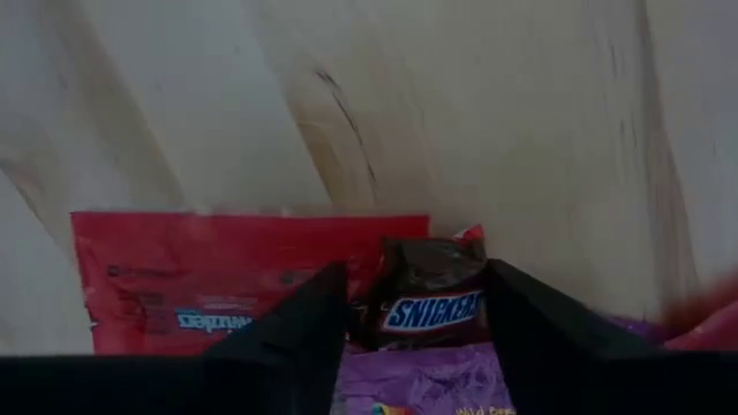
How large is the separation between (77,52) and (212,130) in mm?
43

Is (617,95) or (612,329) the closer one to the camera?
(612,329)

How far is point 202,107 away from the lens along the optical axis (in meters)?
0.11

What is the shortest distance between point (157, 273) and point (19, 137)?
58 mm

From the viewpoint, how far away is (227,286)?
12.3cm

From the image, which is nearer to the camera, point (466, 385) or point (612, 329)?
point (612, 329)

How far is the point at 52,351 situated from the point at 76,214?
0.06 metres

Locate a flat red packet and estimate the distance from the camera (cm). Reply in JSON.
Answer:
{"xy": [231, 287], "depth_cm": 12.3}

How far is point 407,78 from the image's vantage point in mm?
101

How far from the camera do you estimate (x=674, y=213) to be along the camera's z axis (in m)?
0.11

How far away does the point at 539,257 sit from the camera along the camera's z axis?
0.375 feet

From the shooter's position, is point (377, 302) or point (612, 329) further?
point (377, 302)

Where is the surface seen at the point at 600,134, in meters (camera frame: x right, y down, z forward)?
(0.062, -0.021, 0.101)

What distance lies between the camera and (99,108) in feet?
0.36

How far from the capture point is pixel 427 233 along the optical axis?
0.375 feet

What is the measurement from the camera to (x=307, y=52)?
3.95 inches

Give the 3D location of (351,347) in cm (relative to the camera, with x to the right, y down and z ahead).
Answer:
(-0.6, 3.7, 10.0)
